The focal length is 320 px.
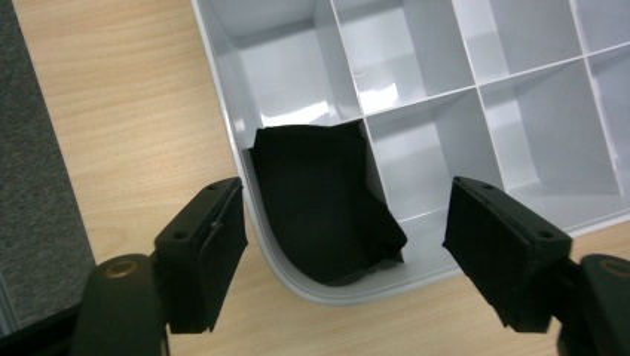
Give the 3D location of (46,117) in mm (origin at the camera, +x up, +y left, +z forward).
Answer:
(145, 642, 764)

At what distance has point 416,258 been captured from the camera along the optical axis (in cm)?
16.0

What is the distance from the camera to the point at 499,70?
22.1cm

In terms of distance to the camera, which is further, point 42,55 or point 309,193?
point 42,55

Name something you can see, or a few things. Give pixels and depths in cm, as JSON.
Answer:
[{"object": "grey divided box", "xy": [297, 285], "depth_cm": 13.3}, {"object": "folded black cloth", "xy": [320, 206], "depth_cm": 16.4}]

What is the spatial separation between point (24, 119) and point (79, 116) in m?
0.790

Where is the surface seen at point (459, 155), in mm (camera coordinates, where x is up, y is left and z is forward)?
(14, -88, 196)

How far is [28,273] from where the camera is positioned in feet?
2.533

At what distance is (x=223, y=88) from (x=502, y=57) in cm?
19.4

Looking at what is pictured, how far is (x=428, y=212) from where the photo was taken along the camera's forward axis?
8.53 inches

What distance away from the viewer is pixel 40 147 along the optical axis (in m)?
0.765

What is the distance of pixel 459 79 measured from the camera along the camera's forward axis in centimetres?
17.4

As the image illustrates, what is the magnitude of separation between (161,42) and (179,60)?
0.051ft

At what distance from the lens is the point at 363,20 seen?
0.213 meters

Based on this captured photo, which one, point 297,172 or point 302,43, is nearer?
point 297,172

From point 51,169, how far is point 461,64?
3.049ft

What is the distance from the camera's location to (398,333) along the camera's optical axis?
0.717 feet

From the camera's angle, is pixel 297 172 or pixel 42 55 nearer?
pixel 297 172
